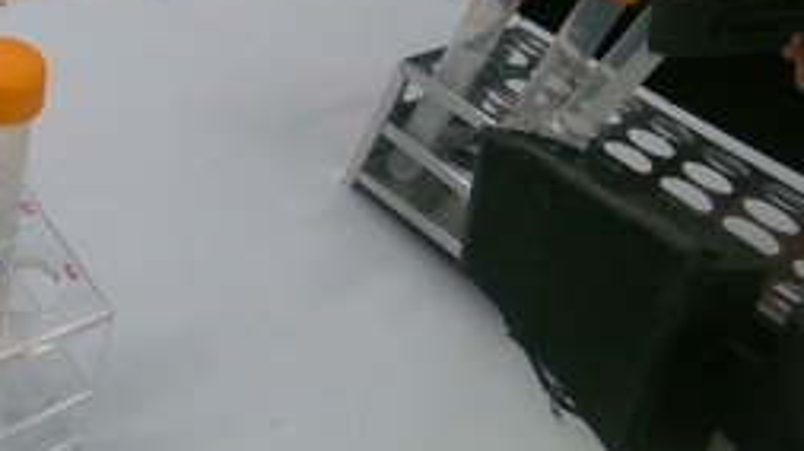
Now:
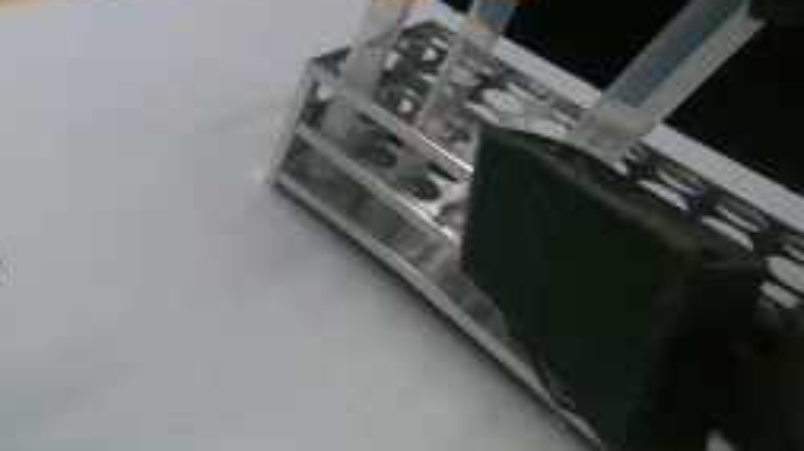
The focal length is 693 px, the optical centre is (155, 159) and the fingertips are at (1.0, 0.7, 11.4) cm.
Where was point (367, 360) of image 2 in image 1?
[451, 363]
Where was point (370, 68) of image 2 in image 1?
[465, 69]
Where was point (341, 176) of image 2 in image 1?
[426, 178]
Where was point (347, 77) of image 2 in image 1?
[441, 78]
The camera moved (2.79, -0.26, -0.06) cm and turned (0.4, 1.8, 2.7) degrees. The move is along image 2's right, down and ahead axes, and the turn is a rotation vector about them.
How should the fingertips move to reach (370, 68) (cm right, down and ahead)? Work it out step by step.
In image 1: (465, 69)
Lens distortion: small
Corrected for the turn = (465, 69) rotated by (-0.4, -1.8, -2.7) degrees = (435, 61)
Disparity in x = 435 - 370 = 65 px
Pixels from centre = 435 - 155 = 280 px
Depth = (focal length × move right - pixels from centre × move ahead) / disparity = (693 × 2.79 - 280 × (-0.06)) / 65 = (1933.47 - (-16.8)) / 65 = 1950.27 / 65 = 30.0 cm
Right of the camera = (x - centre x) × depth / focal length = (370 - 155) × 30.0 / 693 = 9.3 cm
Down from the camera = (y - centre y) × depth / focal length = (68 - 159) × 30.0 / 693 = -3.9 cm
Offset = (right, down, depth) - fingertips = (9.3, -3.9, 30.0) - (1.0, 0.7, 11.4) = (8.3, -4.6, 18.6) cm
Between the fingers? no
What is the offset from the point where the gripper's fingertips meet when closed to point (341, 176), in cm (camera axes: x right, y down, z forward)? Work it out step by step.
In image 1: (426, 178)
Lens distortion: small
Corrected for the turn = (426, 178) rotated by (-0.4, -1.8, -2.7) degrees = (402, 170)
Disparity in x = 402 - 341 = 61 px
Pixels from centre = 402 - 155 = 247 px
Depth = (focal length × move right - pixels from centre × move ahead) / disparity = (693 × 2.79 - 247 × (-0.06)) / 61 = (1933.47 - (-14.82)) / 61 = 1948.29 / 61 = 31.9 cm
Right of the camera = (x - centre x) × depth / focal length = (341 - 155) × 31.9 / 693 = 8.6 cm
Down from the camera = (y - centre y) × depth / focal length = (176 - 159) × 31.9 / 693 = 0.8 cm
Offset = (right, down, depth) - fingertips = (8.6, 0.8, 31.9) - (1.0, 0.7, 11.4) = (7.6, 0.1, 20.5) cm
Between the fingers? no
